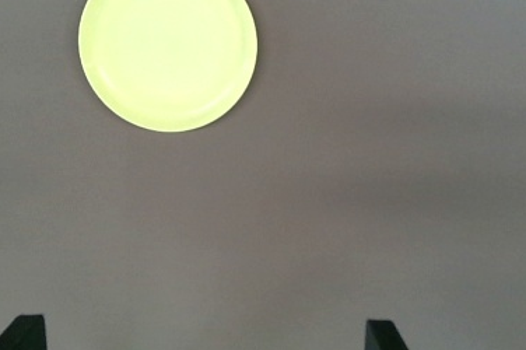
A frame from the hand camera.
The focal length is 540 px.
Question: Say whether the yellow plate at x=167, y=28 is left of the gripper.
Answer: yes

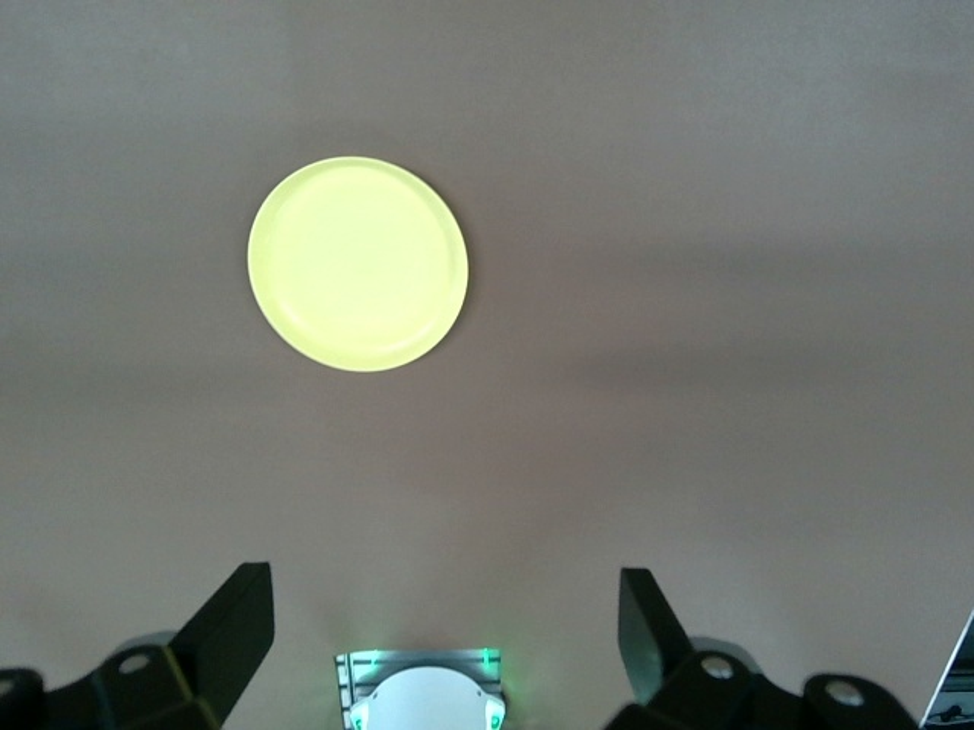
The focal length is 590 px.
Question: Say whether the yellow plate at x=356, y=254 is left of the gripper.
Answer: yes

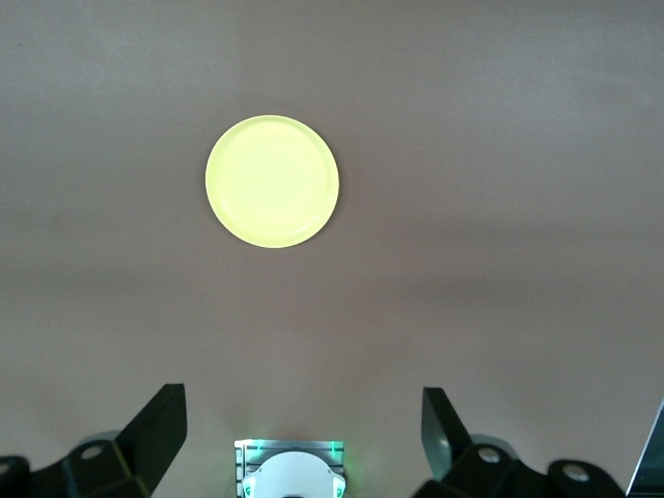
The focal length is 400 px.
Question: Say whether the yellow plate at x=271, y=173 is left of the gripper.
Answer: yes

